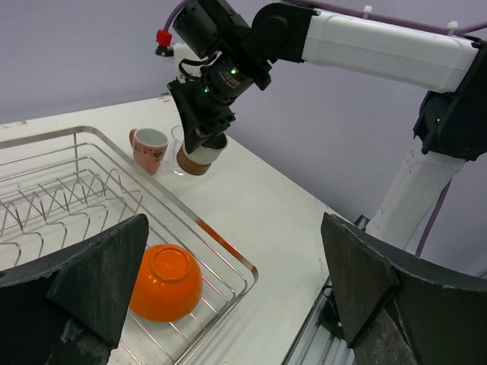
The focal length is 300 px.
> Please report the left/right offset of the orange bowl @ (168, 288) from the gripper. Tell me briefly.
Roughly 0.095 m left for the orange bowl.
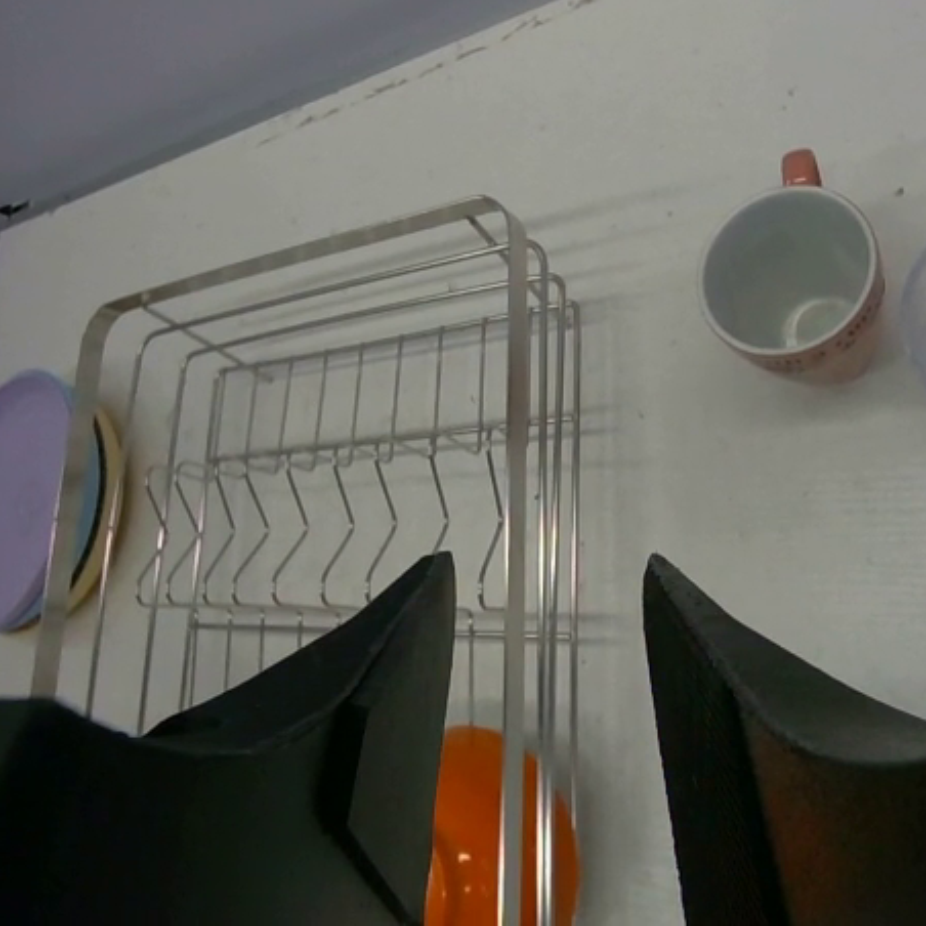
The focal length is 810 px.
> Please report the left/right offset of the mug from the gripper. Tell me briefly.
Roughly 0.108 m right for the mug.
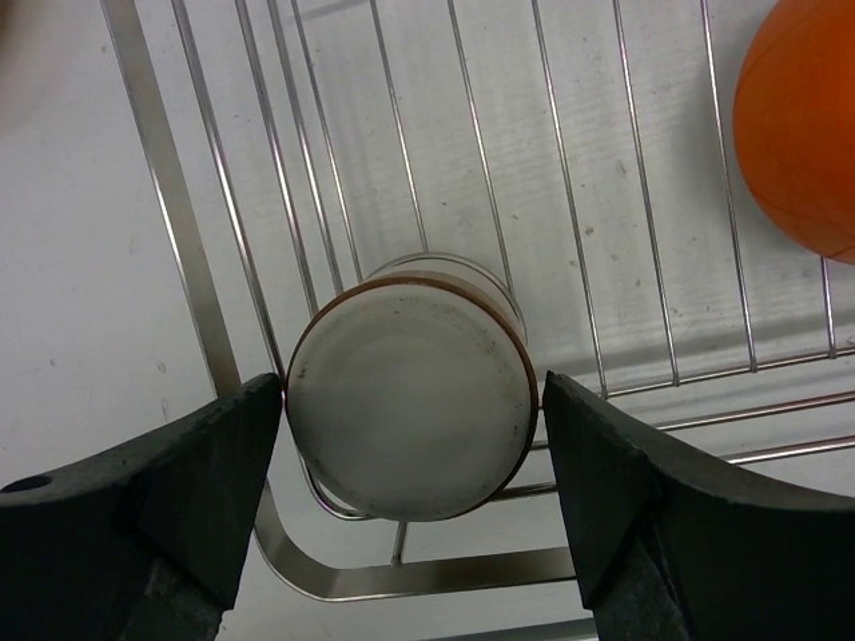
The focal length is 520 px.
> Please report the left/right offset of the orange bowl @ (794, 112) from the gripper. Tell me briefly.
Roughly 0.123 m right for the orange bowl.
